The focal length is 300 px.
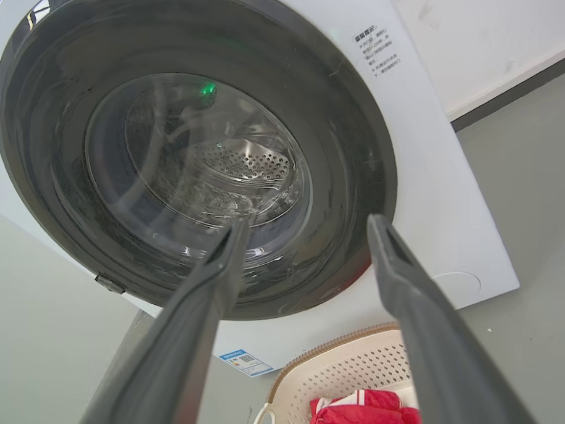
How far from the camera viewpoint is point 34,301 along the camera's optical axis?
1.117 metres

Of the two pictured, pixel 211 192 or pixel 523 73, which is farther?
pixel 523 73

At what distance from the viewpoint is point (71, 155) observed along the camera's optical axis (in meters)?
0.394

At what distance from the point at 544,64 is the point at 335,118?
905 millimetres

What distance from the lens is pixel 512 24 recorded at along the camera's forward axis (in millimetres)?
740

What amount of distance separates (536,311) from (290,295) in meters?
0.414

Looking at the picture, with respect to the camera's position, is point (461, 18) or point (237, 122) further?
point (461, 18)

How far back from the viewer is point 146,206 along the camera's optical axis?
478 millimetres

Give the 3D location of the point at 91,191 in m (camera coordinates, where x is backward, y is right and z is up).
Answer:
(-0.434, -0.264, 0.029)

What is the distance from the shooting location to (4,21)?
1.042 ft

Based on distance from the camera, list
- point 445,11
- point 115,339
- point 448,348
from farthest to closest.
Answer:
point 115,339
point 445,11
point 448,348

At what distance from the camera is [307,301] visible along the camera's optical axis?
1.585 feet

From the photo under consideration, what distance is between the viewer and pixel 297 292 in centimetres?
47.8

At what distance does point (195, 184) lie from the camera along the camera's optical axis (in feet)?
1.519

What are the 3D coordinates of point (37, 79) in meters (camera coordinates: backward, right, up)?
(-0.318, -0.251, 0.136)

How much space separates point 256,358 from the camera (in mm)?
695

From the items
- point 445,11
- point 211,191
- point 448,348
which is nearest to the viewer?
point 448,348

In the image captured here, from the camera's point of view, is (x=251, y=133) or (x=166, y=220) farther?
(x=166, y=220)

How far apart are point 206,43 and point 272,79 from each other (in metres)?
0.067

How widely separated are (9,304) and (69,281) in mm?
185

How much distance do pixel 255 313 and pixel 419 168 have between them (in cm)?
34.8

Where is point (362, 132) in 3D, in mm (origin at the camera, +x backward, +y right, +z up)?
(-301, 80, 81)

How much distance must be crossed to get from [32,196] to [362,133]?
434 millimetres
